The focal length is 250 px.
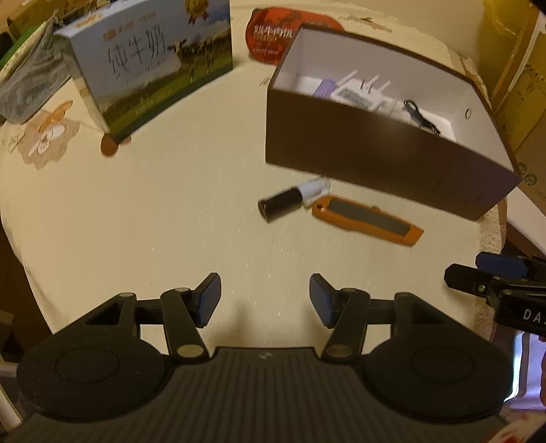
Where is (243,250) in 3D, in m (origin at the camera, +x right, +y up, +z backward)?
(-0.024, -0.037, -0.278)

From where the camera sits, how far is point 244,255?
27.6 cm

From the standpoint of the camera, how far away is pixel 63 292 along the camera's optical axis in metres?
0.24

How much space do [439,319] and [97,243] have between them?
1.131ft

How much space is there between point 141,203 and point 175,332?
0.903 ft

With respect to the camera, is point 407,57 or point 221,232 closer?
point 221,232

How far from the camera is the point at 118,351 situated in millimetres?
54

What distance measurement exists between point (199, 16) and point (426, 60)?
1.298 feet

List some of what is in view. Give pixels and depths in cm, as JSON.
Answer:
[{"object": "blue milk carton box", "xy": [150, 61], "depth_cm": 30.3}, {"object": "orange utility knife", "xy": [367, 220], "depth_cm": 27.9}, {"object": "brown box", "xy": [383, 153], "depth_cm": 25.9}, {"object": "red food lid", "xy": [273, 34], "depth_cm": 41.9}, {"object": "small black-and-white tube", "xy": [292, 200], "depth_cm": 28.8}]

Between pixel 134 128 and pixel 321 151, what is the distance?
0.30 m

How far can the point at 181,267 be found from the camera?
267mm

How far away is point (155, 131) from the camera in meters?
0.37

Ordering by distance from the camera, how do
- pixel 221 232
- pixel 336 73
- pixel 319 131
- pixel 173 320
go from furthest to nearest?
pixel 336 73 → pixel 221 232 → pixel 319 131 → pixel 173 320

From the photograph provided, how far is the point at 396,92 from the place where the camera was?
1.331 feet

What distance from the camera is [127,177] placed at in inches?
12.72

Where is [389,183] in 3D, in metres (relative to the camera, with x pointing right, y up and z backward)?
(0.160, 0.043, -0.299)

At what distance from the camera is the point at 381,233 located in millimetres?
276

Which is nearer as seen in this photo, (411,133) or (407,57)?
(411,133)
